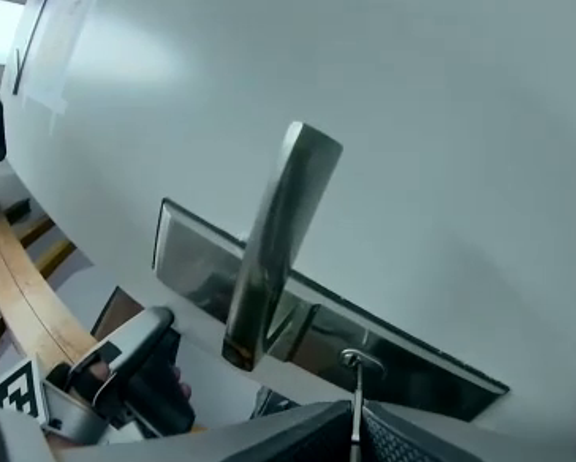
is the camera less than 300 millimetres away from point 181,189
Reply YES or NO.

YES

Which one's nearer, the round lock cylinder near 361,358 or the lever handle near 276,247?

the lever handle

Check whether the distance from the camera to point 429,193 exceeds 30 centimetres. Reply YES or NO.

NO

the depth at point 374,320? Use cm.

approx. 14.9 centimetres

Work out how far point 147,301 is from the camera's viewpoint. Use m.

approx. 0.246 metres

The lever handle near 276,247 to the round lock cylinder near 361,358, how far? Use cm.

approx. 11.6 centimetres

